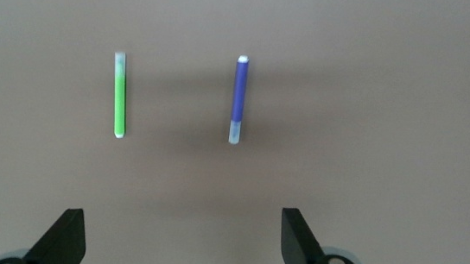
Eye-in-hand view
> From the camera's own point of view, is the green pen near (120, 56) toward its left or right?
Left.
> If someone named the wrong side of the purple pen near (241, 73) for the green pen near (120, 56) from the camera's view, which side would a correction say: left or right?
Left.
> Quick one, camera's view: which side of the purple pen near (241, 73) is farther from the gripper, right or left?
Right.
